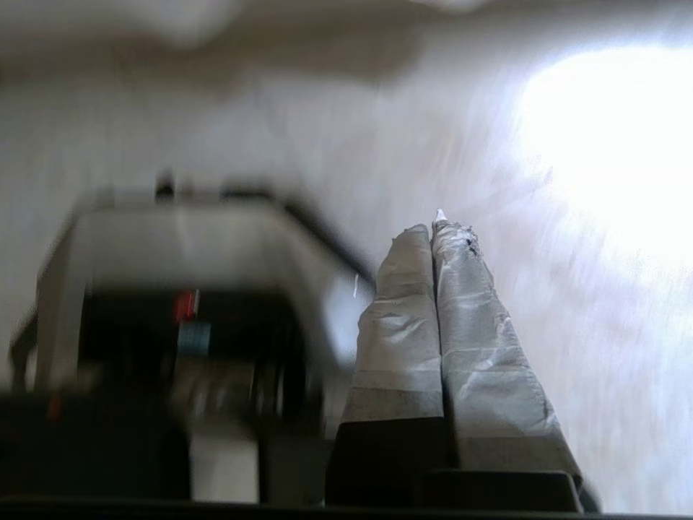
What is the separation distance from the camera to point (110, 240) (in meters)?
0.576

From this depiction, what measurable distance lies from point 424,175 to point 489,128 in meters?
0.115

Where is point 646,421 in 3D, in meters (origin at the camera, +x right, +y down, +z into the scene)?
(0.494, 0.266, 0.720)

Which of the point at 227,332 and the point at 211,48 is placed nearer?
the point at 227,332

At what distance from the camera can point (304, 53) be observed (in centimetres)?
67.9

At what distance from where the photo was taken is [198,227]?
0.542 m

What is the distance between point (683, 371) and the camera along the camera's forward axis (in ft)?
2.247

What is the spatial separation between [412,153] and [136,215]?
14.72 inches

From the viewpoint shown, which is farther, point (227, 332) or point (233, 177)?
point (233, 177)

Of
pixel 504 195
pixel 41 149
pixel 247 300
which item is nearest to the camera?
pixel 247 300

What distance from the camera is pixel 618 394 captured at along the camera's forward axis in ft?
2.361

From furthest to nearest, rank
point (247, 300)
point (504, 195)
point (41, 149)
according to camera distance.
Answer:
point (41, 149) > point (504, 195) > point (247, 300)

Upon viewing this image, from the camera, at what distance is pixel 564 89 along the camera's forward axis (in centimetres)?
60.5

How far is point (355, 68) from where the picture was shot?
26.18 inches

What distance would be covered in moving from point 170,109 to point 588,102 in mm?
619

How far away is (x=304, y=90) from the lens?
0.694m

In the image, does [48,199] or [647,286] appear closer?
[647,286]

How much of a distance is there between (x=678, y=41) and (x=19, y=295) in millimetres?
1155

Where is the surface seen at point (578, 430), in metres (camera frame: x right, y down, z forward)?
(0.392, 0.289, 0.751)

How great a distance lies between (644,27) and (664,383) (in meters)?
0.530

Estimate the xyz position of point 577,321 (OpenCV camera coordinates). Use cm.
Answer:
(36.5, 9.8, 70.4)

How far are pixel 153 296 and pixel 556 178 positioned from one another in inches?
22.14

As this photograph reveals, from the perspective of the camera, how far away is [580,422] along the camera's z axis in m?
0.749
